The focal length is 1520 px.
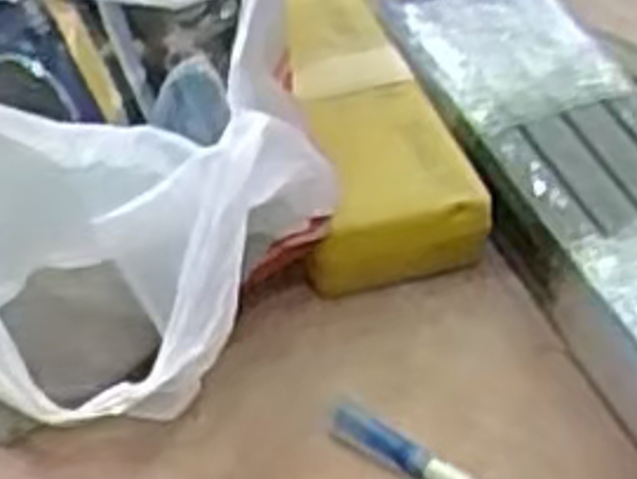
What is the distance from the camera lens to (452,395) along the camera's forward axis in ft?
2.325

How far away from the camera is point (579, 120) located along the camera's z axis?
0.782m

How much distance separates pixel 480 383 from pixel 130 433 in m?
0.166

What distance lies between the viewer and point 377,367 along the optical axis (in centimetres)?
72.2

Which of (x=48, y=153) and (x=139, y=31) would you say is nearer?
(x=48, y=153)

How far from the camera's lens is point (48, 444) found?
0.665 m

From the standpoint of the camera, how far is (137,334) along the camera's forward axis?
64.6 cm

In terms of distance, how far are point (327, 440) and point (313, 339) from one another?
0.066m

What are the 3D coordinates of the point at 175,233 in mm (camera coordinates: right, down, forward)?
(-59, -2, 624)

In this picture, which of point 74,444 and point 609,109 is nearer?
point 74,444

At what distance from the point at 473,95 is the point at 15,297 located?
0.913ft

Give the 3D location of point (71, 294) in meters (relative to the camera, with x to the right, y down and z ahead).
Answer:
(-0.105, 0.024, 0.650)

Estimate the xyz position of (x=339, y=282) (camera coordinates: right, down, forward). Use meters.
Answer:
(0.010, 0.021, 0.738)

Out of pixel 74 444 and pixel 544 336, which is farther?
pixel 544 336

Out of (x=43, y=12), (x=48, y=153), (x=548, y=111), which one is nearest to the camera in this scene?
(x=48, y=153)

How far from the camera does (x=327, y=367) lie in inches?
28.38

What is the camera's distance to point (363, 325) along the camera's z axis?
0.739 metres

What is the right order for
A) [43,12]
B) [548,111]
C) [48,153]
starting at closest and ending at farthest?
[48,153]
[43,12]
[548,111]

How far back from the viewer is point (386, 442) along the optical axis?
26.42 inches

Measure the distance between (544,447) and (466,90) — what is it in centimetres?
20.4

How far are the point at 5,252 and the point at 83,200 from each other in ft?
0.128

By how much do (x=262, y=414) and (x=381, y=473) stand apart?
0.064m

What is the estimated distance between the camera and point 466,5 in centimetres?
83.6
